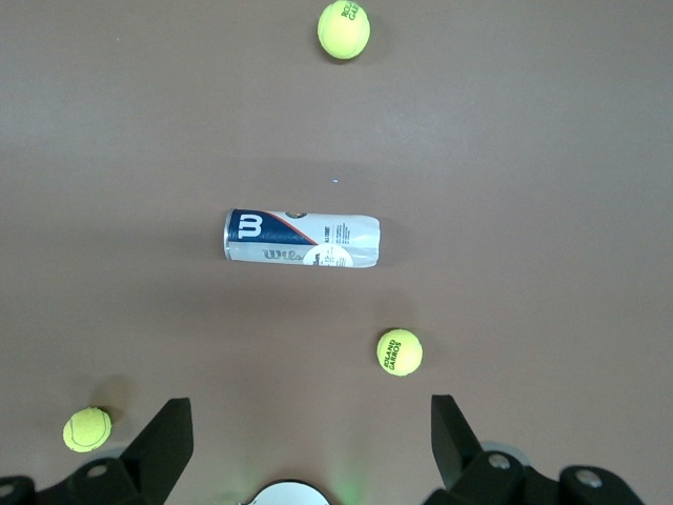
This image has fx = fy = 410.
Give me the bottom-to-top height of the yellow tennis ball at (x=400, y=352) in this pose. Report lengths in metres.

It stands 0.060 meters high.

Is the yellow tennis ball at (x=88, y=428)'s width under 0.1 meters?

Yes

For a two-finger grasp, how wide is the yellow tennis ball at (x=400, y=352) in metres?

That'd be about 0.065 meters.

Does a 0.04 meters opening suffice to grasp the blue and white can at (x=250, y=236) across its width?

No

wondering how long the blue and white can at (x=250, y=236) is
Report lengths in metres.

My estimate is 0.210 meters.

